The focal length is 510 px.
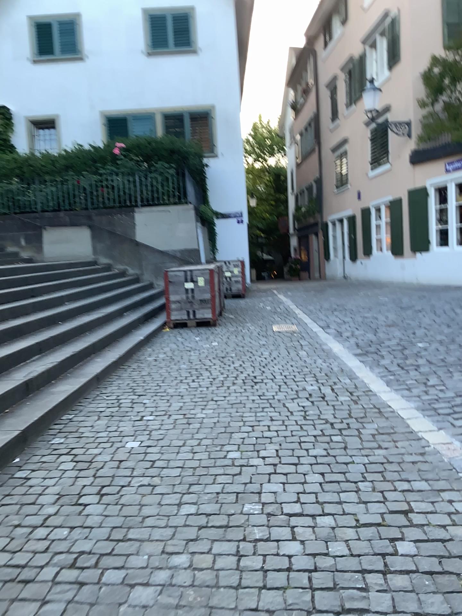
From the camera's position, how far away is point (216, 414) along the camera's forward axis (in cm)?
399

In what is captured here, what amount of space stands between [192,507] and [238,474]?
0.44 m

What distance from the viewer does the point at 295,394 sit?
4.41 meters

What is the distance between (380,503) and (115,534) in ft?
4.18

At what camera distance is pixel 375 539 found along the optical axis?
7.20 feet

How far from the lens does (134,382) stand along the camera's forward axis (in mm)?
4910

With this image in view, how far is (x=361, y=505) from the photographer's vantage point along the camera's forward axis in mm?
2482

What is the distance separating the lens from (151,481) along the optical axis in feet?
9.33

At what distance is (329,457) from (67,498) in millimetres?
1512

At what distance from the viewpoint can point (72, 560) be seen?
2146mm

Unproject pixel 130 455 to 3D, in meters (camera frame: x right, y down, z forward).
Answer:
(-0.63, 0.97, 3.23)

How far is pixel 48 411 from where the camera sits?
3.93 meters

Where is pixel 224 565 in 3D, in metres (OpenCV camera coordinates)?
(-0.03, 1.07, 2.07)

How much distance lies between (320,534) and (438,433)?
4.81ft

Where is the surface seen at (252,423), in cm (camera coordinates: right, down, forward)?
(17, 90, 374)

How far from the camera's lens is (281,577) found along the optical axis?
1.99 meters
